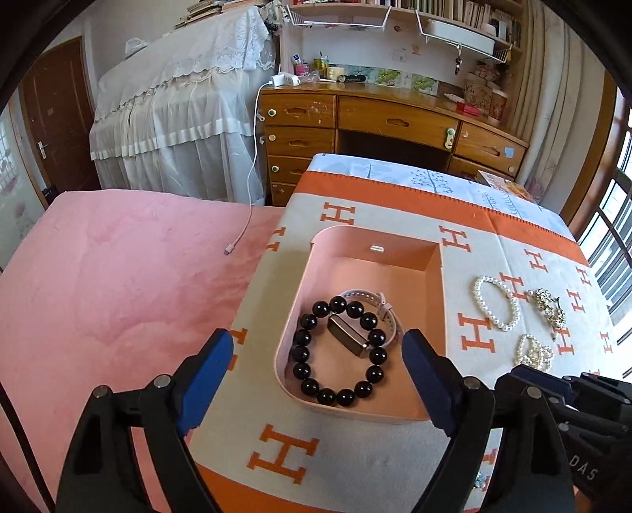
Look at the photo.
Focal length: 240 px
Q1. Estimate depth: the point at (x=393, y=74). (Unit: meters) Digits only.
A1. 1.000

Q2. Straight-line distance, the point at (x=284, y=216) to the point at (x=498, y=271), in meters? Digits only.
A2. 0.316

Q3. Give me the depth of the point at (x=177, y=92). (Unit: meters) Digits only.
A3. 0.823

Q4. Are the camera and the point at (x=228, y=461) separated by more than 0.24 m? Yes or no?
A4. no

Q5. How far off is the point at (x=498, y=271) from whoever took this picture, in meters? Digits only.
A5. 0.267

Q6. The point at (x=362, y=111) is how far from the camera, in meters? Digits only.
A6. 0.807

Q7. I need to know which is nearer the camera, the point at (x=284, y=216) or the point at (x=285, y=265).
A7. point at (x=285, y=265)

